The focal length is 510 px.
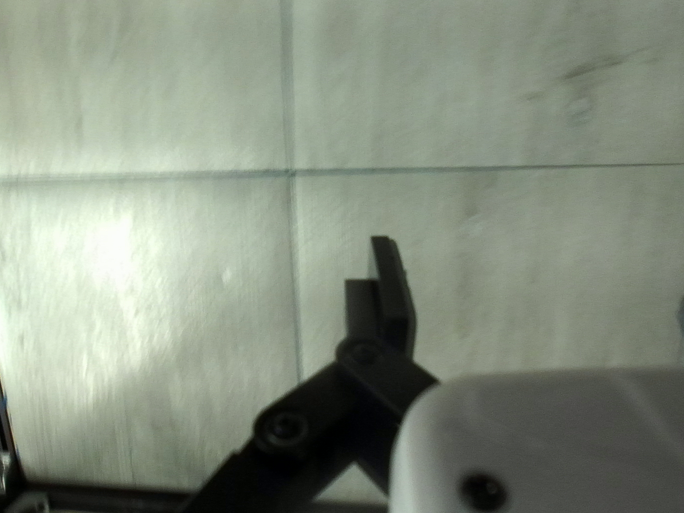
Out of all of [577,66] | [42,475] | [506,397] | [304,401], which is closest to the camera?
[506,397]

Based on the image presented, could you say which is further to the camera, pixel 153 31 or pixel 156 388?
pixel 156 388

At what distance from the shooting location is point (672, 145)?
0.37m

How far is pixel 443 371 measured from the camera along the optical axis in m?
0.44

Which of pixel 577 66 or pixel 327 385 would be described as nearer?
pixel 327 385

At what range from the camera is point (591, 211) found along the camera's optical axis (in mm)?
386

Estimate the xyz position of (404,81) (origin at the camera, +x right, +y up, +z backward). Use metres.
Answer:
(0.047, 0.130, -0.381)

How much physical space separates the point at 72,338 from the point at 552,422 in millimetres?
500

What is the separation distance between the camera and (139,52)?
1.314ft

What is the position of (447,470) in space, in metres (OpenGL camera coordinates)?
(0.014, -0.029, -0.070)

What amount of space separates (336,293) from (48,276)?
10.65 inches

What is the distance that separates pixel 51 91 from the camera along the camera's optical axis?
42.2cm

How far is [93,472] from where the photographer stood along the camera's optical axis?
0.52 meters

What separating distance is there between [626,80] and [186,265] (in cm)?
36.9

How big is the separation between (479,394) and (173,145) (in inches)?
15.38

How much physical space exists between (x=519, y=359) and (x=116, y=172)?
14.70 inches

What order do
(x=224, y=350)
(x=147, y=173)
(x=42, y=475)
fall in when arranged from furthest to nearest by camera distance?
1. (x=42, y=475)
2. (x=224, y=350)
3. (x=147, y=173)

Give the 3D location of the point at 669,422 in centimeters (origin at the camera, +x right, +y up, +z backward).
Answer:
(4.8, -2.4, -7.5)

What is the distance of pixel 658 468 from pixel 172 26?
420 mm

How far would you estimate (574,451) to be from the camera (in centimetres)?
7.1

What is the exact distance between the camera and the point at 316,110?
39.4 centimetres

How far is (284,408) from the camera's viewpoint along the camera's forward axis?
99 millimetres

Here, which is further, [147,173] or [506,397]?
[147,173]
